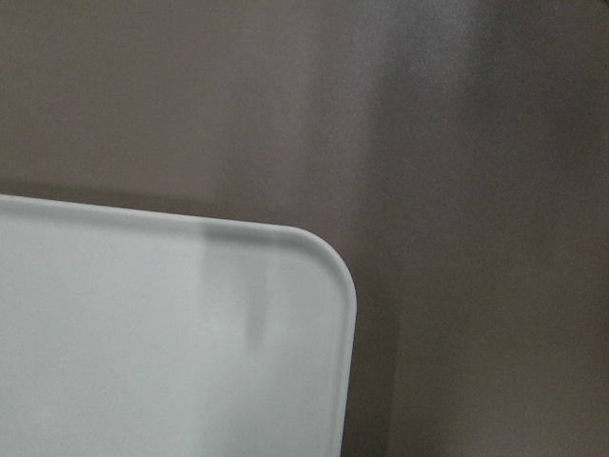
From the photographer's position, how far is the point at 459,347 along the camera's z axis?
200 mm

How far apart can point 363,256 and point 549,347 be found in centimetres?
9.0

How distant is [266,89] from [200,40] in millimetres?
44

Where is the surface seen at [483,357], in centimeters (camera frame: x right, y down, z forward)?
(8.0, 5.9, 19.8)

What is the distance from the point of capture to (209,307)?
220 millimetres

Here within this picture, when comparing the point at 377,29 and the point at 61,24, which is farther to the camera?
the point at 61,24

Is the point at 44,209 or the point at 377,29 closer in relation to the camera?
the point at 377,29

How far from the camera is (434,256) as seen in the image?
0.20m

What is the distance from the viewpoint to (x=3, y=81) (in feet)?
0.80

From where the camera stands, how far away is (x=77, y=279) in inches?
9.17

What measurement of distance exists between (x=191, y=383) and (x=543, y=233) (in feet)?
0.59

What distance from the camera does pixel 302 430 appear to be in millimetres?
210

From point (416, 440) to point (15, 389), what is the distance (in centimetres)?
21.1

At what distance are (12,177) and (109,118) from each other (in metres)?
0.07

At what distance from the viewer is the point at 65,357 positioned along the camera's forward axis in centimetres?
23.3

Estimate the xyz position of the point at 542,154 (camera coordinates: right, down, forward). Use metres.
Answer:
(0.106, -0.032, 0.196)

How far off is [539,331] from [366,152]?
0.365 ft

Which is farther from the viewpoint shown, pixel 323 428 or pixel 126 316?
pixel 126 316

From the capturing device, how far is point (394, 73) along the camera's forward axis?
0.21m

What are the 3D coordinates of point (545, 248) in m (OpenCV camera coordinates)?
(0.106, 0.010, 0.195)

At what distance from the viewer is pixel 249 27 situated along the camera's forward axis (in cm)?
22.0
